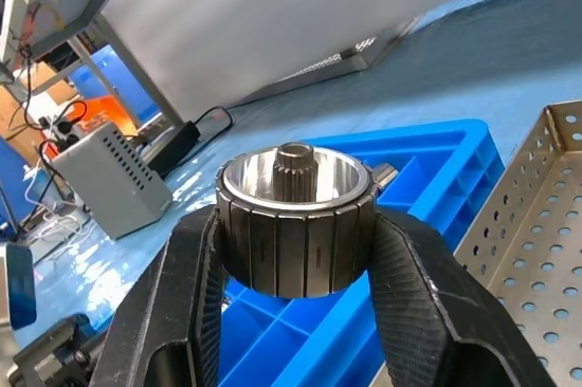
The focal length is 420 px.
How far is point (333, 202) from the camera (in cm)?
8.0
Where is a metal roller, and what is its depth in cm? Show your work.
Pixel: (298, 218)
Endpoints: (219, 220), (374, 220)
Size in the image = 374 − 219 = 155 px
Actual size ≈ 3.1 cm
Distance = focal length × actual size ÷ size in the image = 420 × 3.1 ÷ 155 = 8.4 cm
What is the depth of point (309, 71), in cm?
85.1
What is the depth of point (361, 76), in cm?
71.5
